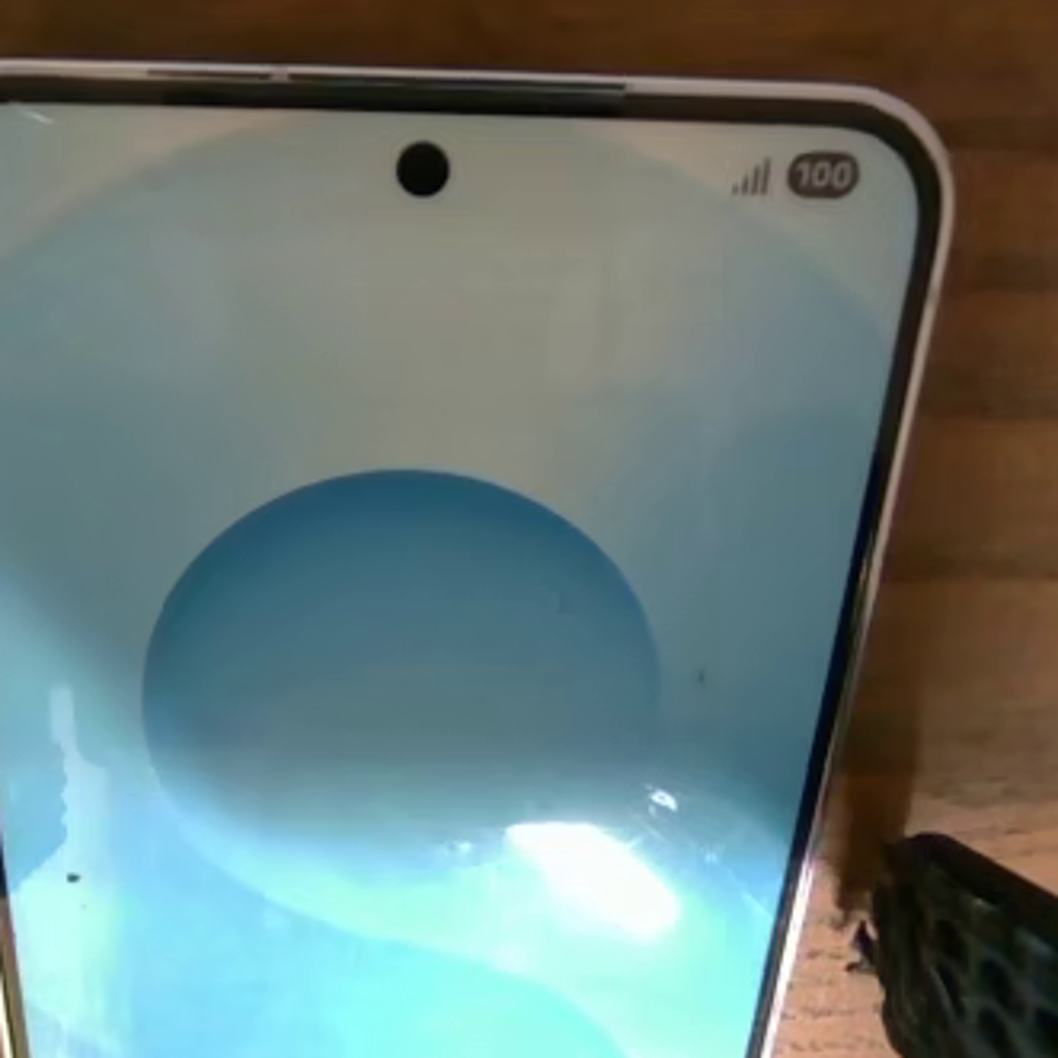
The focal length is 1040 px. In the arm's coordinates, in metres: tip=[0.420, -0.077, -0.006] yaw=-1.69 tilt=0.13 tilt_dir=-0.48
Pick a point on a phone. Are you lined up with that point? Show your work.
Phone: pixel (413, 359)
Where the gripper would land: (365, 894)
Gap right in the picture ≈ 0.003 m
Gap up in the picture ≈ 0.050 m
Picture right, in the arm's axes = (cos(yaw), sin(yaw)) = (cos(-1.69), sin(-1.69)) = (-0.119, -0.993)
Picture up, in the arm's axes = (-sin(yaw), cos(yaw)) = (0.993, -0.119)
Move = gap right × picture right + gap up × picture up = 0.003 × (-0.119, -0.993) + 0.050 × (0.993, -0.119) = (0.049, -0.009) m
Target = tip + move = (0.420, -0.077) + (0.049, -0.009) = (0.469, -0.086) m
Distance to move = √(0.049² + (-0.009)²) = 0.050 m
Lined up (within 0.02 m)? 0.050 ≥ 0.02, so no
